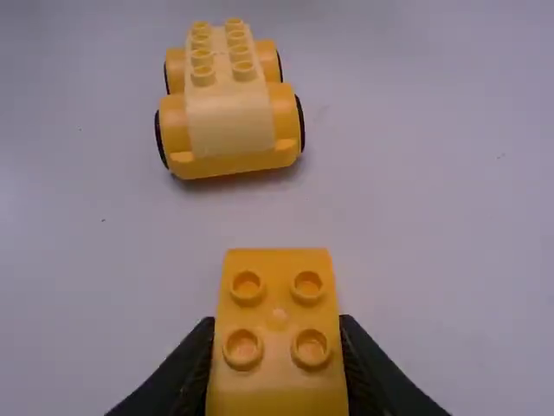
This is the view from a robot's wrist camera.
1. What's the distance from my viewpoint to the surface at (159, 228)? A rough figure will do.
14 centimeters
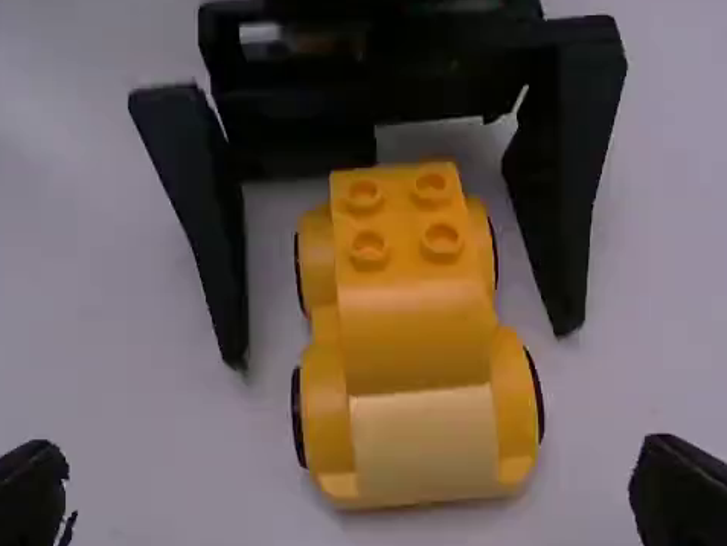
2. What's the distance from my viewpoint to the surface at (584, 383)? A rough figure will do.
17 centimeters
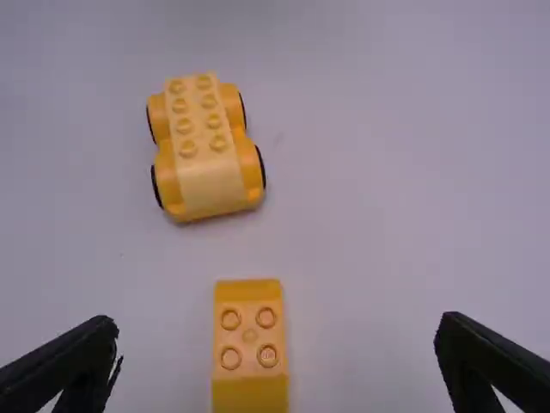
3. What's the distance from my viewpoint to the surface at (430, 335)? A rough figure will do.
17 centimeters
